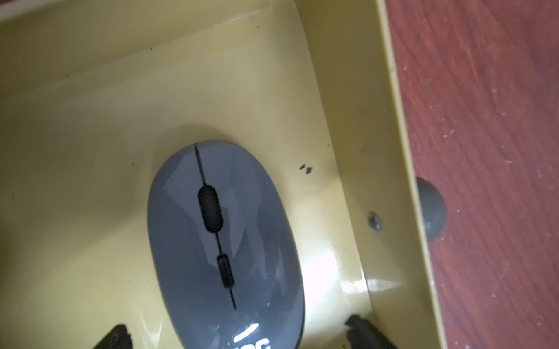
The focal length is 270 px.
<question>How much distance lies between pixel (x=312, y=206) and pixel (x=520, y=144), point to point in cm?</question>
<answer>The distance of pixel (x=312, y=206) from pixel (x=520, y=144) is about 11.5 cm.</answer>
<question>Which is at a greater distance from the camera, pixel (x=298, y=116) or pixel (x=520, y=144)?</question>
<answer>Of pixel (x=298, y=116) and pixel (x=520, y=144), the more remote from the camera is pixel (x=520, y=144).</answer>
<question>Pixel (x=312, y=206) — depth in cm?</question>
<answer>Seen from the camera, pixel (x=312, y=206) lies at a depth of 14.8 cm.</answer>
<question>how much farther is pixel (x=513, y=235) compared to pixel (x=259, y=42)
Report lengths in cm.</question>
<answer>Pixel (x=513, y=235) sits deeper in the scene than pixel (x=259, y=42), by 4.4 cm.</answer>
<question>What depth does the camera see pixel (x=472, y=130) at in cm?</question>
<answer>In camera coordinates, pixel (x=472, y=130) has a depth of 15.7 cm.</answer>
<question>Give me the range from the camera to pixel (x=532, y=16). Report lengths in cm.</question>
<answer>The range from the camera to pixel (x=532, y=16) is 15.2 cm.</answer>
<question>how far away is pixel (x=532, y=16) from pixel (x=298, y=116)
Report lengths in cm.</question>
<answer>Measured point to point, pixel (x=298, y=116) and pixel (x=532, y=16) are 12.4 cm apart.</answer>
